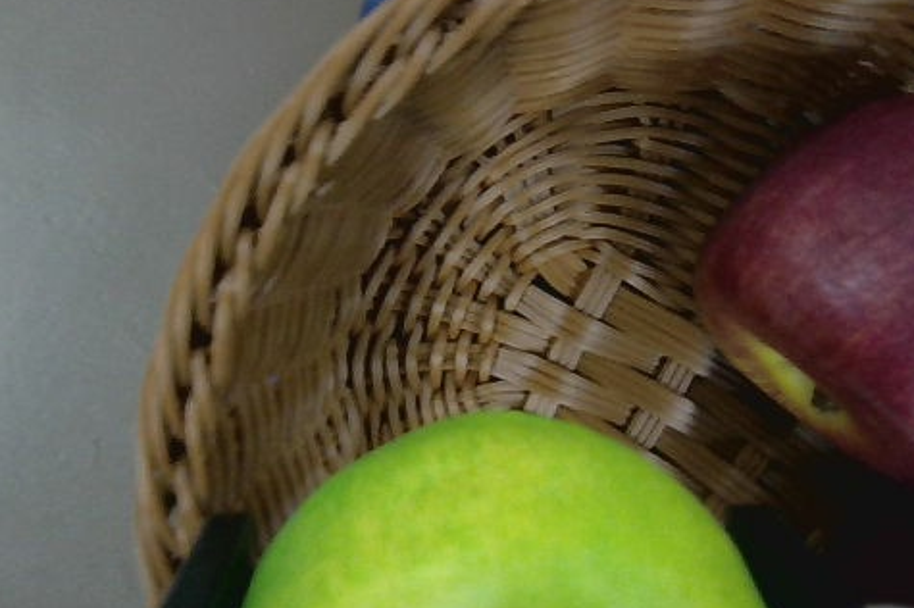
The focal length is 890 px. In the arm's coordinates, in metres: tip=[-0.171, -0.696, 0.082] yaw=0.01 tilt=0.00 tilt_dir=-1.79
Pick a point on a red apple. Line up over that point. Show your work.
Red apple: pixel (866, 276)
Where the gripper would land: (465, 400)
Offset right in the picture ≈ 0.074 m
Offset up in the picture ≈ 0.043 m
Picture right, in the arm's axes = (cos(yaw), sin(yaw)) = (cos(0.01), sin(0.01)) = (1.000, 0.010)
Picture up, in the arm's axes = (-sin(yaw), cos(yaw)) = (-0.010, 1.000)
Move = offset right × picture right + offset up × picture up = 0.074 × (1.000, 0.010) + 0.043 × (-0.010, 1.000) = (0.074, 0.044) m
New position = tip + move = (-0.171, -0.696) + (0.074, 0.044) = (-0.097, -0.652) m
Length of the move = √(0.074² + 0.044²) = 0.086 m
Already lined up (within 0.02 m)? 0.086 ≥ 0.02, so no
